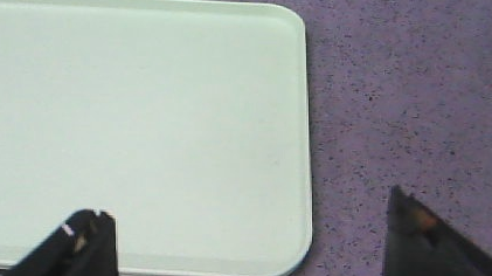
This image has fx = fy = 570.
the tray located at (22, 109) horizontal side vs hand	Left
the tray located at (22, 109) depth estimate	41 cm
